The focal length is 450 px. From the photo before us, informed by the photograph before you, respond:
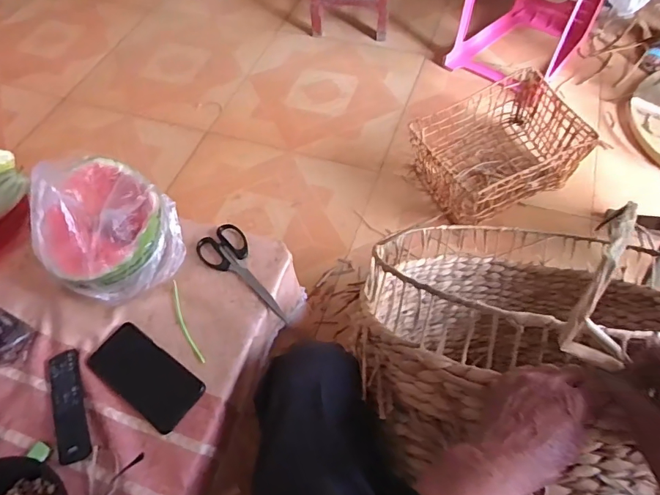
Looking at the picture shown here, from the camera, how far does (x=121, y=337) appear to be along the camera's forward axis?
63.3cm

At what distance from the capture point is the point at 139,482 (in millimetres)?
526

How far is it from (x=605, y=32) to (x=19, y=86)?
6.930ft

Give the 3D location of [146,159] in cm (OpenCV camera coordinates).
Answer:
(-55.9, -26.6, 135.6)

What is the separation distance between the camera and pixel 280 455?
51.4 cm

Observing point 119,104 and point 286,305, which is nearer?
point 286,305

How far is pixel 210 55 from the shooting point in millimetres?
1657

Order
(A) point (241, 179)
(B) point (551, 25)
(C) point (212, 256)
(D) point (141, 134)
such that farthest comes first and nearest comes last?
(B) point (551, 25), (D) point (141, 134), (A) point (241, 179), (C) point (212, 256)

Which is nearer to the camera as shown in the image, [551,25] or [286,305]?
[286,305]

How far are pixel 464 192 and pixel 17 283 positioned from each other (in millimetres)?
964

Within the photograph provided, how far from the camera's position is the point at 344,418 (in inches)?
20.79

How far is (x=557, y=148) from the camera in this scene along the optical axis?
124.5cm

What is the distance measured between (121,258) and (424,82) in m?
1.328

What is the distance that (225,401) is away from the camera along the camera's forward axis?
0.583 meters

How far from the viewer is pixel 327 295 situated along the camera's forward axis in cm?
110.1

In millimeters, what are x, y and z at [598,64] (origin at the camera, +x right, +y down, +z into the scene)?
(925, -632, 1534)

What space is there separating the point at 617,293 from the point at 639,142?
841 millimetres

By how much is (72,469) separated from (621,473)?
0.606m

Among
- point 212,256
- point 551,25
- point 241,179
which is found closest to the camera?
point 212,256

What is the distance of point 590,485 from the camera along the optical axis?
0.438 metres

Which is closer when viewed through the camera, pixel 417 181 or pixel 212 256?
pixel 212 256

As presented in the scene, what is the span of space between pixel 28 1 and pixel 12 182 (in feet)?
5.837

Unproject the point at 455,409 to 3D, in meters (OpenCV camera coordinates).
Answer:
(0.134, 0.174, 0.477)
